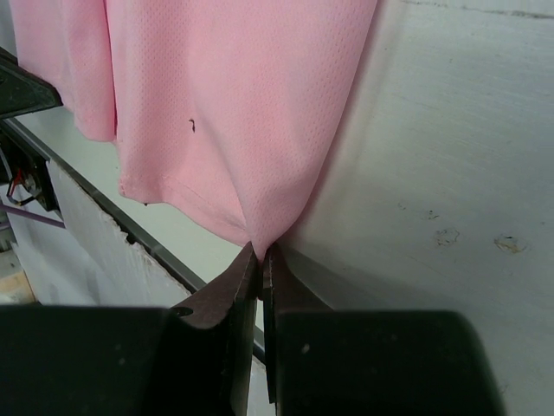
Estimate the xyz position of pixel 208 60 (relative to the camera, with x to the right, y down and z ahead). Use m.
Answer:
(-0.026, -0.058, 0.128)

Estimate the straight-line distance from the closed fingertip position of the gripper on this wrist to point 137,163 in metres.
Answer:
0.075

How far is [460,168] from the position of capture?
3.49 inches

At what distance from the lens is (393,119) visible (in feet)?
0.315

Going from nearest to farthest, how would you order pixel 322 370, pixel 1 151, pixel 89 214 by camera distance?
pixel 322 370 < pixel 89 214 < pixel 1 151

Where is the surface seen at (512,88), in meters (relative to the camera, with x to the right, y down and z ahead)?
(0.053, -0.028, 0.076)

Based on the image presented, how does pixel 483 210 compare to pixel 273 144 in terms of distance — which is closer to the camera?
pixel 483 210

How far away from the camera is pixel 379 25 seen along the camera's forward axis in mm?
89

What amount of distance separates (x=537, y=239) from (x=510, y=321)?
26mm

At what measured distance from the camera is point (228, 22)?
0.385 feet

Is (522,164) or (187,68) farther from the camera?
(187,68)

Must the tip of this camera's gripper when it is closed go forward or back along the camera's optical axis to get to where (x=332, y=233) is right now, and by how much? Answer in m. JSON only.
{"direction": "back", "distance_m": 0.024}

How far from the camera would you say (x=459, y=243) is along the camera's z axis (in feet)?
0.314

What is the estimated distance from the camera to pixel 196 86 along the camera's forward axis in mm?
135

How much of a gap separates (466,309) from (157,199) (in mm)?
146

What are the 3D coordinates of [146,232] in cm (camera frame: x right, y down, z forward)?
(-9.4, 1.4, 24.2)

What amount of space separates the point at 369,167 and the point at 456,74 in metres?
0.035

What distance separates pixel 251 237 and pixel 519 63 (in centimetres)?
9.5

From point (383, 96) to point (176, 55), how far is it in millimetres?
88

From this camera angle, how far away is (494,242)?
0.293 feet

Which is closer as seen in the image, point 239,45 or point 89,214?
point 239,45

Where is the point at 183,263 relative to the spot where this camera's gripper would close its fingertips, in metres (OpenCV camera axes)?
(-0.054, 0.015, 0.069)

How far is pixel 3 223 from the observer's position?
71.7cm

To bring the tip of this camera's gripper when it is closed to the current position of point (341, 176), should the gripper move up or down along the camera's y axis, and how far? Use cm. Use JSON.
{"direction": "up", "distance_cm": 2.9}

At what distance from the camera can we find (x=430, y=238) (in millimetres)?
101

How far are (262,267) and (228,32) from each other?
8.2cm

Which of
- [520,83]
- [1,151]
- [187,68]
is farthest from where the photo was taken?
[1,151]
